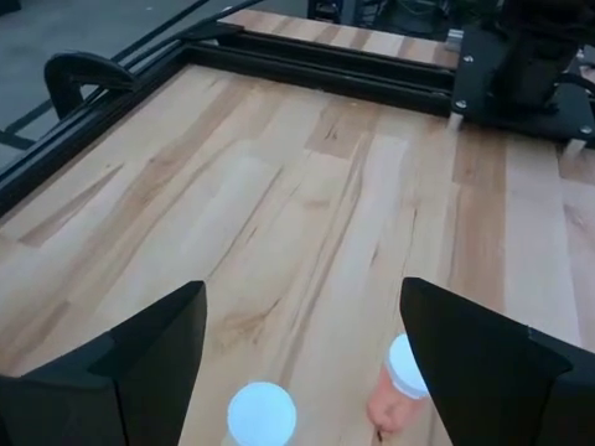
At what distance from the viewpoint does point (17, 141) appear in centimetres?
157.7

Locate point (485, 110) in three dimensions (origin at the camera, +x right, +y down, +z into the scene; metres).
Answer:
(0.175, -0.105, 0.392)

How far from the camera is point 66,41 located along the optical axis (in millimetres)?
2277

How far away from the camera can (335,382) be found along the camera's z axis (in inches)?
8.87

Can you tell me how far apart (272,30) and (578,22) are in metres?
0.35

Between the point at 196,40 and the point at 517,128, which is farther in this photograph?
the point at 196,40

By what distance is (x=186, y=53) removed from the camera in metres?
0.47

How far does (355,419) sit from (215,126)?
28.8 cm

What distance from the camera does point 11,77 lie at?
76.72 inches

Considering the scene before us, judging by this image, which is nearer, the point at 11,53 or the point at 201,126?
the point at 201,126

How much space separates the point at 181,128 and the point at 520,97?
325 millimetres

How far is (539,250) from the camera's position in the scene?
1.001ft

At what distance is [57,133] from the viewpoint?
0.34m

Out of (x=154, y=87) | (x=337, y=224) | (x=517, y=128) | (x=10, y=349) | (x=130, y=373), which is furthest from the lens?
(x=154, y=87)

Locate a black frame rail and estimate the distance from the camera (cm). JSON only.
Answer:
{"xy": [335, 68], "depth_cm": 46.8}

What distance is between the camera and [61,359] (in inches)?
2.42

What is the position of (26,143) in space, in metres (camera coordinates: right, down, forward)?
(-1.128, -0.334, 1.572)

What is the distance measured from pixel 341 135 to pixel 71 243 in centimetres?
25.5
